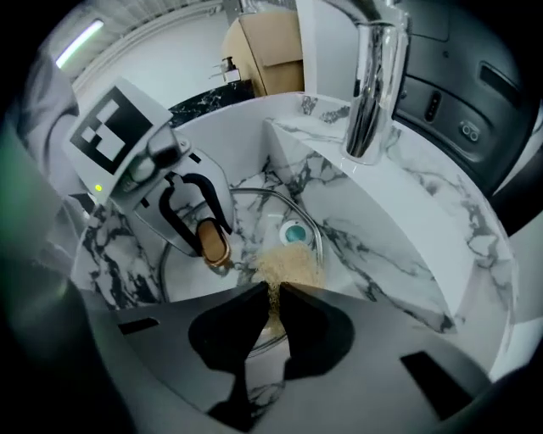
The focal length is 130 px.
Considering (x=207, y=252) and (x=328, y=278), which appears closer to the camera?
(x=207, y=252)

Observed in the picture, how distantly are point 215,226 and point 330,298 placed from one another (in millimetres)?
153

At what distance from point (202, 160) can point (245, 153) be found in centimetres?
17.2

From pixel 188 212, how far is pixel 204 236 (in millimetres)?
179

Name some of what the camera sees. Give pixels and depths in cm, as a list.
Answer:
- tan sponge [288, 265]: 12.8 cm

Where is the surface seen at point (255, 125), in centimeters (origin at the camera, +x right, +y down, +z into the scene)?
(-4.0, -19.9, 23.2)

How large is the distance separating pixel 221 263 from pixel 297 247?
90 millimetres

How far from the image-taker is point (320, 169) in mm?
147

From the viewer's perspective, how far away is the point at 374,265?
0.391ft

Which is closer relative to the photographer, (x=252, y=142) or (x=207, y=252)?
(x=207, y=252)

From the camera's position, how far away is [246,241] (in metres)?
0.228

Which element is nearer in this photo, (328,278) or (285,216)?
(328,278)

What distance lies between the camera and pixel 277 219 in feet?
0.811

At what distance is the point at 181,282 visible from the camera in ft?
0.628

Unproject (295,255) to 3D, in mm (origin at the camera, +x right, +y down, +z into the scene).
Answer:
(23, 39, 135)

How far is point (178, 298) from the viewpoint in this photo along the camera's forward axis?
0.175 m

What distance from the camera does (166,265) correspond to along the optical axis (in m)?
0.209

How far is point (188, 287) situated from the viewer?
186 millimetres
